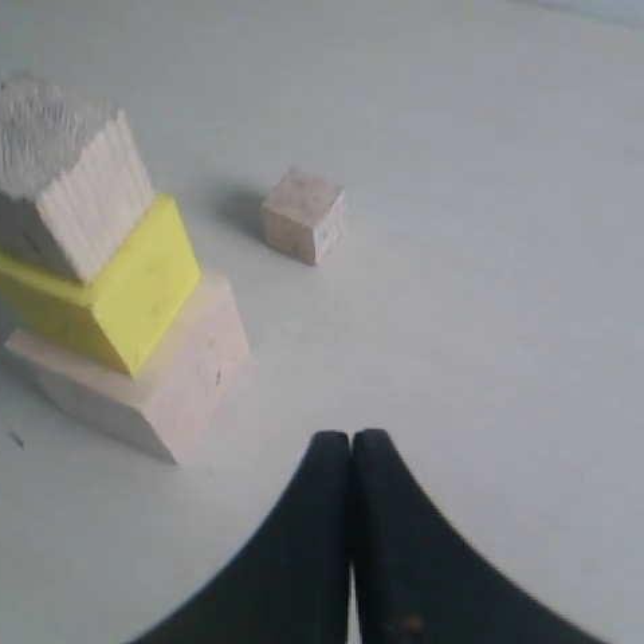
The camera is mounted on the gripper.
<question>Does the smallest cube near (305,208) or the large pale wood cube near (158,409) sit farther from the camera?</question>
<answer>The smallest cube, it's more distant.</answer>
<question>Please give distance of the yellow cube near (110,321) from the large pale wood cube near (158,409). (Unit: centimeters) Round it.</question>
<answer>About 6 cm, straight-line.</answer>
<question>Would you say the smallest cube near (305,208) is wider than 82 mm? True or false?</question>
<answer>False</answer>
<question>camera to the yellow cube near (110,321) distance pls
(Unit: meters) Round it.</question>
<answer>Roughly 0.28 m from the viewpoint.</answer>
